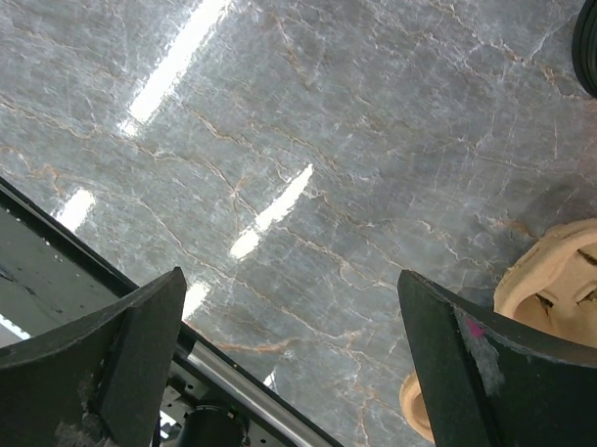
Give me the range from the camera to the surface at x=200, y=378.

roughly 38.9 cm

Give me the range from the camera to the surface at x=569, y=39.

roughly 24.2 cm

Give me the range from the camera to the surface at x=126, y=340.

roughly 9.8 cm

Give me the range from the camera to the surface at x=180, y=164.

roughly 30.6 cm

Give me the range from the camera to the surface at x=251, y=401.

roughly 39.5 cm

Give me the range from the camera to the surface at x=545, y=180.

roughly 27.6 cm

